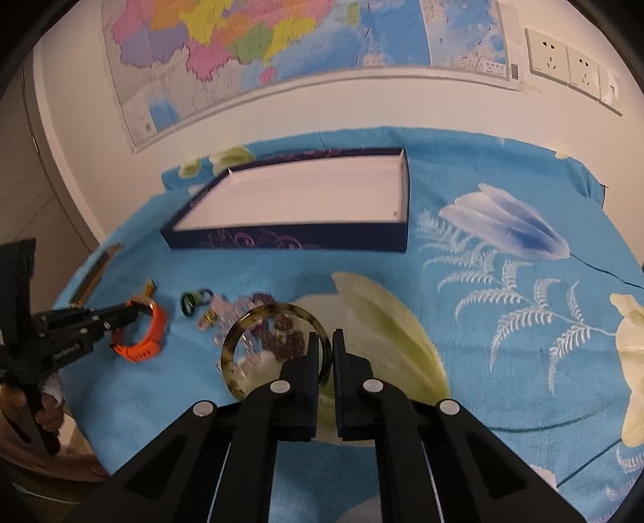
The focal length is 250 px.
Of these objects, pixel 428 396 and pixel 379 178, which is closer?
pixel 428 396

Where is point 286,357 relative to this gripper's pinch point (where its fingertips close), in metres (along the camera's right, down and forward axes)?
(-0.025, 0.014, 0.022)

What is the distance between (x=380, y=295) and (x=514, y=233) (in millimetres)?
157

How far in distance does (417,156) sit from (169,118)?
0.564m

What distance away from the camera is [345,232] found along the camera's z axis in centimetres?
20.0

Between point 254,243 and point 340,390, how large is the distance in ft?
0.629

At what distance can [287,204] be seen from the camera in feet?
0.957

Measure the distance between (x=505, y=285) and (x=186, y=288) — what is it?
289 millimetres

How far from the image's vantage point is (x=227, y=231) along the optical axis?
23.5 centimetres

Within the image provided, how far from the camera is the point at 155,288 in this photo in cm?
23.6

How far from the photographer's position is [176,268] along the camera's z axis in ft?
0.830

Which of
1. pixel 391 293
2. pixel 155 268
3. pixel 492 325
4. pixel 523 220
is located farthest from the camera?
pixel 155 268

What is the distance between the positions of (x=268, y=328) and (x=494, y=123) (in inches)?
17.45

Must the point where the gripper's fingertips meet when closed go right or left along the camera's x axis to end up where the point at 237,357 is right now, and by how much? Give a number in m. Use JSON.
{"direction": "left", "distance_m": 0.061}

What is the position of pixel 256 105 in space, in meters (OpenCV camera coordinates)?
(-0.127, -0.328, 0.373)

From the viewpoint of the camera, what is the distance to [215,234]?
0.243 meters

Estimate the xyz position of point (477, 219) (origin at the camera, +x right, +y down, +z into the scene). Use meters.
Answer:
(0.157, -0.059, 0.210)

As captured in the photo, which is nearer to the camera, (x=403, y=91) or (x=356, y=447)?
(x=356, y=447)

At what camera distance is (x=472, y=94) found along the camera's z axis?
254mm

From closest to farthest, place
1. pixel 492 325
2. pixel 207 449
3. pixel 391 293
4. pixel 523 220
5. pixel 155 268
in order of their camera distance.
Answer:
pixel 207 449 < pixel 492 325 < pixel 391 293 < pixel 523 220 < pixel 155 268

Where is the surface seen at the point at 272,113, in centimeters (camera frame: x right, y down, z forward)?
(-9.6, -30.8, 38.0)

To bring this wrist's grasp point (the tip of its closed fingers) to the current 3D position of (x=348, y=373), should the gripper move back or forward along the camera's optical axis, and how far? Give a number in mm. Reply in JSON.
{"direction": "back", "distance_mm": 47}

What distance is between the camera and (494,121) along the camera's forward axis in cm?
27.0

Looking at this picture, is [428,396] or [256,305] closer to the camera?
[428,396]

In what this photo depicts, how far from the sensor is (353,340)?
153 mm

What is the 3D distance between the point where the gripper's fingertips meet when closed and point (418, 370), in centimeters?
5.7

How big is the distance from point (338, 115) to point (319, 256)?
0.298 metres
